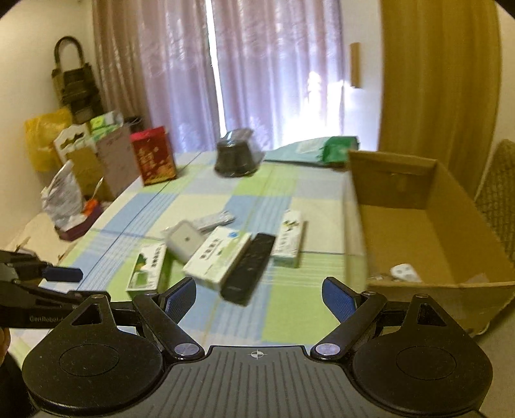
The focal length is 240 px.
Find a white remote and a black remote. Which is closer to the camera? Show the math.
White remote: at (403, 273), depth ≈ 32.0 cm
Black remote: at (249, 268), depth ≈ 36.8 cm
Comparison: 32.0 < 36.8
Answer: white remote
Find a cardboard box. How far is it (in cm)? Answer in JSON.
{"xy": [418, 225], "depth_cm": 42.2}
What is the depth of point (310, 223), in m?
0.47
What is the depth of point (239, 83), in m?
1.38
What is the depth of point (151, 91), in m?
1.43
